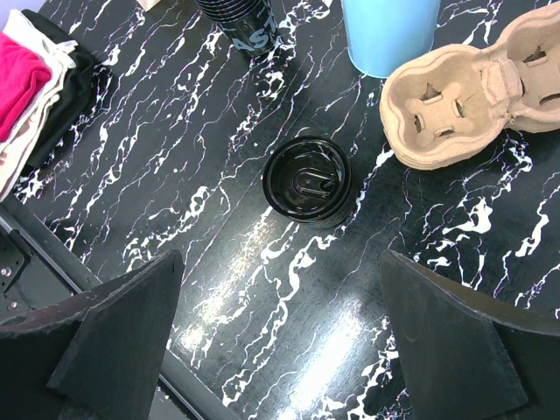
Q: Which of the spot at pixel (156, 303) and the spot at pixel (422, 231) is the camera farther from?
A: The spot at pixel (422, 231).
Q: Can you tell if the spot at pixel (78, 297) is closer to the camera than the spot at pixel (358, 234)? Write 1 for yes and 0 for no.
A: 1
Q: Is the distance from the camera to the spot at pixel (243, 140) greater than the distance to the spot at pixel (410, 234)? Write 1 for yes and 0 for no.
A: 1
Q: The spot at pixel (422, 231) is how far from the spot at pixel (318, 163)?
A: About 14.4 centimetres.
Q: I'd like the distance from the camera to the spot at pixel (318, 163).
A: About 35.5 centimetres.
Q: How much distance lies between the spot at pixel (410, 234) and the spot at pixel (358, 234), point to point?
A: About 5.9 centimetres.
